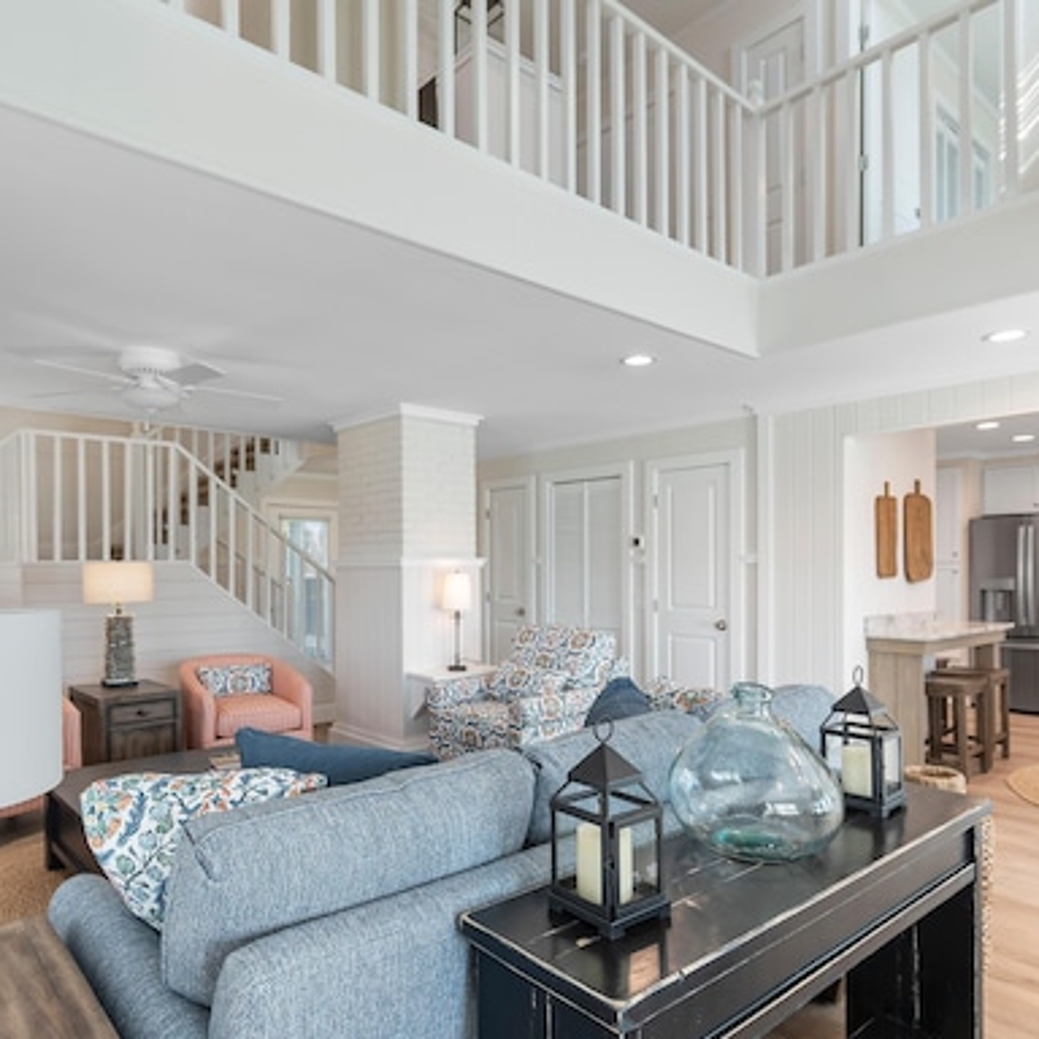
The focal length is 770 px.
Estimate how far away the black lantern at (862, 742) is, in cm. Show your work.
Opposite edges: (838, 698), (895, 811)
Actual span: about 30.3 cm
Span in the image = sqrt((895 - 838)^2 + (811 - 698)^2) = 127 px
Depth = focal length * actual span / span in the image = 770 * 30.3 / 127 = 183.7 cm
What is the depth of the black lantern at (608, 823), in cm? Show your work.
Opposite edges: (605, 731), (617, 938)
Actual span: about 34.8 cm
Span in the image = sqrt((617 - 605)^2 + (938 - 731)^2) = 207 px
Depth = focal length * actual span / span in the image = 770 * 34.8 / 207 = 129.4 cm
